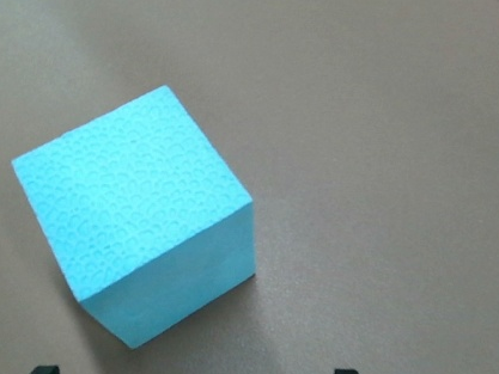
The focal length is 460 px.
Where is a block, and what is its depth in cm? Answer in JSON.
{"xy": [141, 209], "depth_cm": 14.5}
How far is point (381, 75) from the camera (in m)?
0.25
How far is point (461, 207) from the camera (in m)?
0.21
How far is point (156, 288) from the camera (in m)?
0.15
